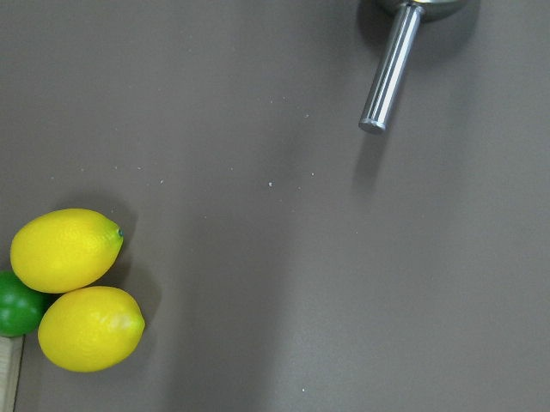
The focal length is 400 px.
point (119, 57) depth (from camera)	362 mm
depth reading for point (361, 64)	333 mm
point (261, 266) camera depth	341 mm
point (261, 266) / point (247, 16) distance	218 mm
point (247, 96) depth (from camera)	345 mm
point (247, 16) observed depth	347 mm
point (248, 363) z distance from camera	341 mm
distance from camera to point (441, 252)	322 mm
